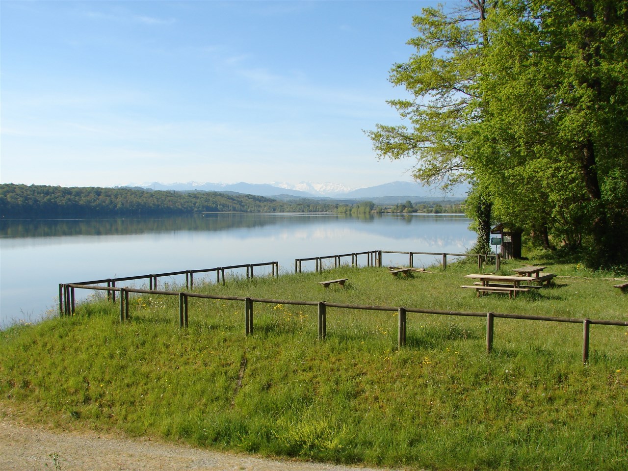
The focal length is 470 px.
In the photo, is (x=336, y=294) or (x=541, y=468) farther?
(x=336, y=294)

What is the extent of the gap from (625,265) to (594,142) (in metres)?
5.58

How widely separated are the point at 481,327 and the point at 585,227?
14.3 meters

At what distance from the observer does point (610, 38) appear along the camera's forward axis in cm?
1808

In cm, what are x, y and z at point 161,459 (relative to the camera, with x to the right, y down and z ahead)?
(-222, 326, 677)

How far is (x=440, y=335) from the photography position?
945 centimetres

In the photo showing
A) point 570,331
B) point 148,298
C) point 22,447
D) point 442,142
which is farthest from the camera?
point 442,142

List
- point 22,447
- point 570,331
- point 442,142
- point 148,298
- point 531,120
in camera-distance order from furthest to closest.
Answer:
point 442,142 → point 531,120 → point 148,298 → point 570,331 → point 22,447

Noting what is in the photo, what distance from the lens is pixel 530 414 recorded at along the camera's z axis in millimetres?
7227

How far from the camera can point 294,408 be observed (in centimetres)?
771

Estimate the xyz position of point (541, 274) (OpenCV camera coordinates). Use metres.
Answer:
(9.50, 1.65, 19.42)

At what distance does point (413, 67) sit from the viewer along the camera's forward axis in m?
27.2

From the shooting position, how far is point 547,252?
89.6 feet

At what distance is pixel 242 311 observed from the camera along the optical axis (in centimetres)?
1182

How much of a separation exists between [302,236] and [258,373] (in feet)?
194

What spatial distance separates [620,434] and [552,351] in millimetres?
2054

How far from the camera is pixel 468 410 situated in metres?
7.38

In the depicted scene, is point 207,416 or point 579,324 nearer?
point 207,416

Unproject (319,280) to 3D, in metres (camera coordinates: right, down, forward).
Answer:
(0.21, 1.86, 19.33)

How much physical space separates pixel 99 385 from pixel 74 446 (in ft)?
5.72

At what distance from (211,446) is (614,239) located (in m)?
20.0

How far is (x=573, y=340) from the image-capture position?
9.22 metres

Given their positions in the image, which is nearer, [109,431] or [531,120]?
[109,431]
